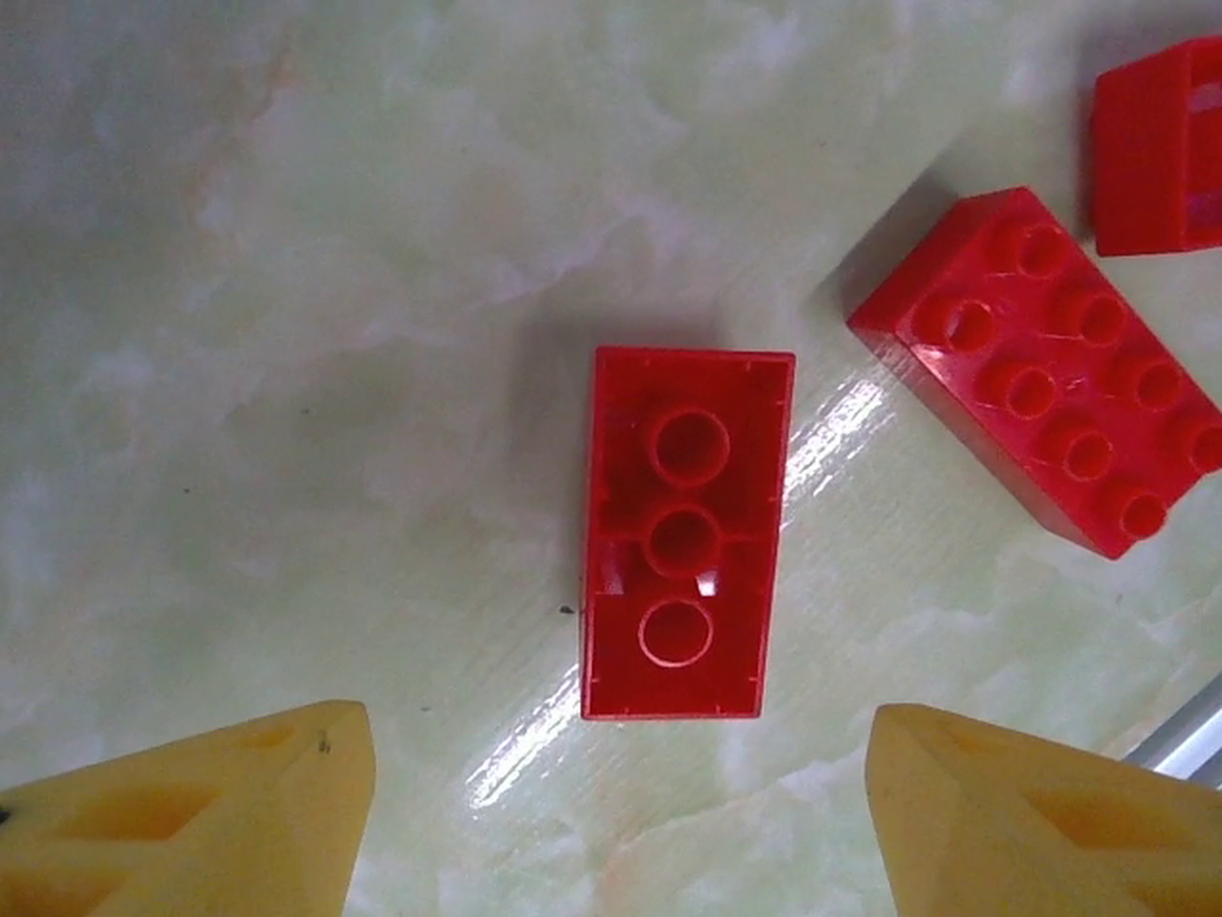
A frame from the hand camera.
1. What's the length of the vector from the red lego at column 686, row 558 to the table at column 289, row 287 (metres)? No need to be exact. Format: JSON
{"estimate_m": 0.08}
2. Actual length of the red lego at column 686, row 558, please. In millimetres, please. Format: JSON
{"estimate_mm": 63}
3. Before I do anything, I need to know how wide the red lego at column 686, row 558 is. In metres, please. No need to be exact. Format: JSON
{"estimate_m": 0.03}
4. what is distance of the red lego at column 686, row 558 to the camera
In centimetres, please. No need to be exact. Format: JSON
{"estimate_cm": 13}
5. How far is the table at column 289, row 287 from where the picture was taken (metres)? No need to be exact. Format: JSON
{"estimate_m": 0.13}
